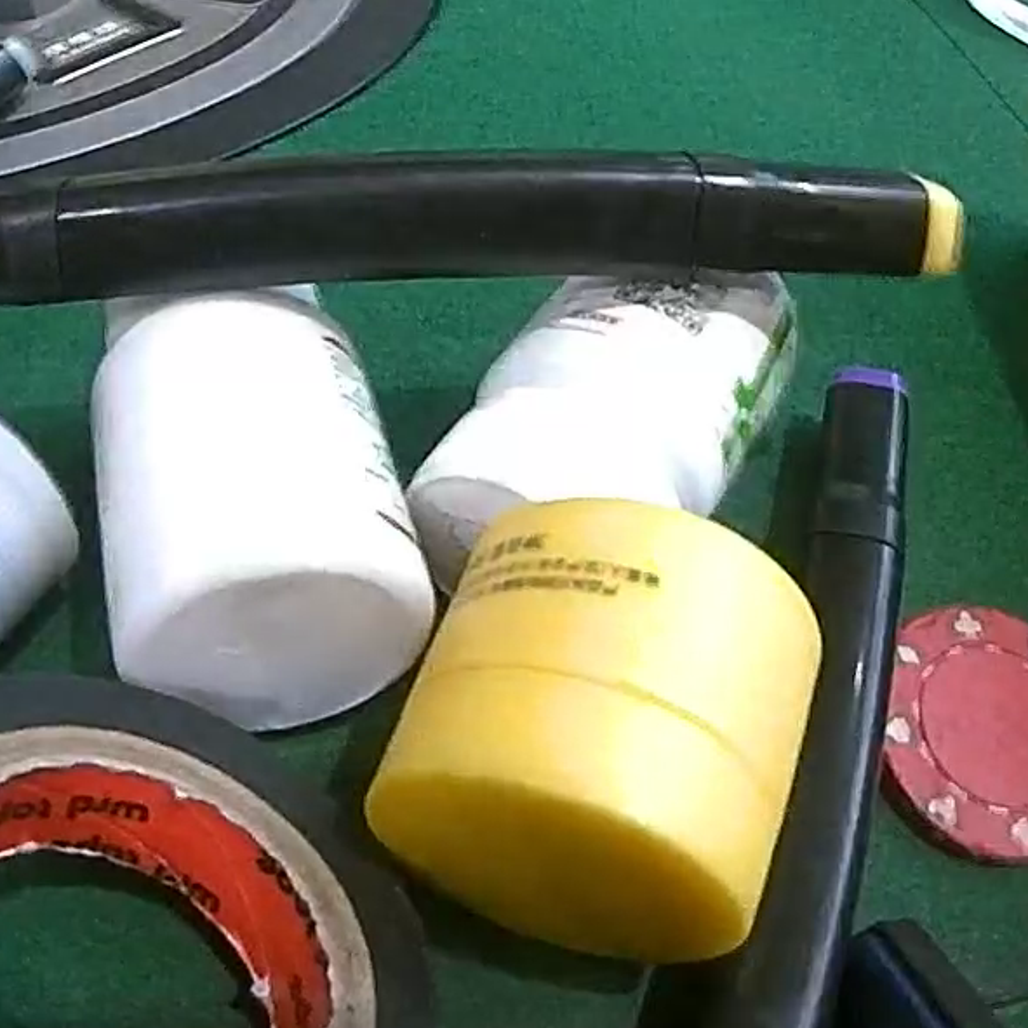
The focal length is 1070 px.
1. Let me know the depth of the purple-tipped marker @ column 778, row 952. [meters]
0.100m
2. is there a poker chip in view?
yes, a red one
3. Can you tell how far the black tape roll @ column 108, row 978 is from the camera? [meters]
0.114m
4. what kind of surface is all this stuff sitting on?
a green felt-like tabletop
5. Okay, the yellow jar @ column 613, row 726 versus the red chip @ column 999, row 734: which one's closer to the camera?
The yellow jar
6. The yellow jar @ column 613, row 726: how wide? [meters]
0.038m
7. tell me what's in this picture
a yellow container, white bottles, black markers with yellow and purple ends, a roll of black tape and a red poker chip are spread out on a green surface.
